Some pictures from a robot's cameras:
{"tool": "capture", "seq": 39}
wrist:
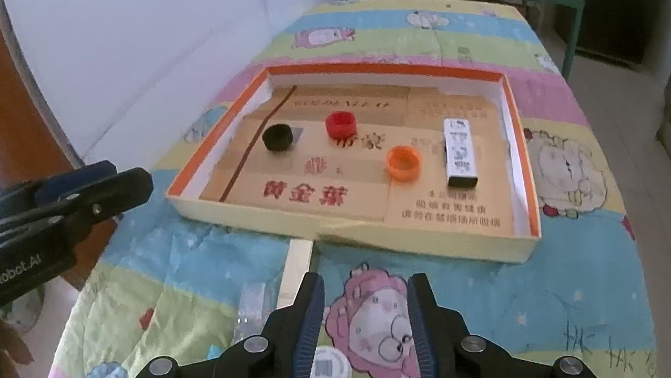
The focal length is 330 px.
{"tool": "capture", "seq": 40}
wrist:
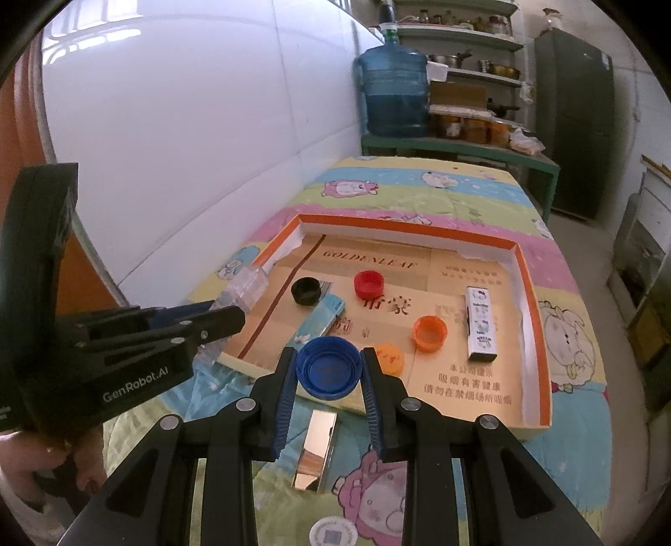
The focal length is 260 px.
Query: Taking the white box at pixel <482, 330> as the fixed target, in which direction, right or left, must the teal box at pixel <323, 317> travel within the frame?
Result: right
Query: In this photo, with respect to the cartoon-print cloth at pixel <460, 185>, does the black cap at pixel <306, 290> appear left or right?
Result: left
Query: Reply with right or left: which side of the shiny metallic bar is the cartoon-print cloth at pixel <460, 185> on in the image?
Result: right
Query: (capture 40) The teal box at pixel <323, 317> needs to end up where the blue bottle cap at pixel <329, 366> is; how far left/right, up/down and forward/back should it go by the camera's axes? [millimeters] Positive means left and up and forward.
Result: [-5, -8, -121]
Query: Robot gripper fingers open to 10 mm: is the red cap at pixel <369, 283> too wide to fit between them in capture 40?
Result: yes
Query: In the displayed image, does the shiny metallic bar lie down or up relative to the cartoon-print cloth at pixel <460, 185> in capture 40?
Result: down
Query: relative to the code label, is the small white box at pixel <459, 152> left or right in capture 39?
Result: right
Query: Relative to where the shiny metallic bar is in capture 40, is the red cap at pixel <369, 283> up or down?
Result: up
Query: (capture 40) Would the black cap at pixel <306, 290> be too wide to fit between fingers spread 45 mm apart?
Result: no
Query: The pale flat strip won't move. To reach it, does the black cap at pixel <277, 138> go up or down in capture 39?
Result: down
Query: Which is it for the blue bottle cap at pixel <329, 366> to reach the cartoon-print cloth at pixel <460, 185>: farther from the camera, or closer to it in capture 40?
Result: farther
